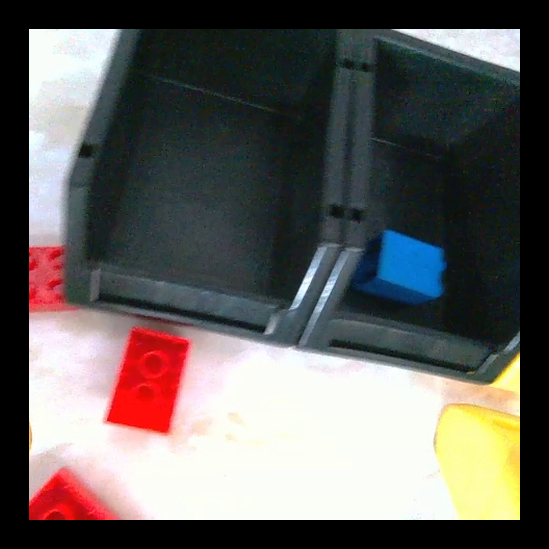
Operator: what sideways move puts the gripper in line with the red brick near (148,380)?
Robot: About 4.2 cm left, I think.
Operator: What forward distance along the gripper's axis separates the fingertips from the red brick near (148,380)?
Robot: Something like 9.2 cm.
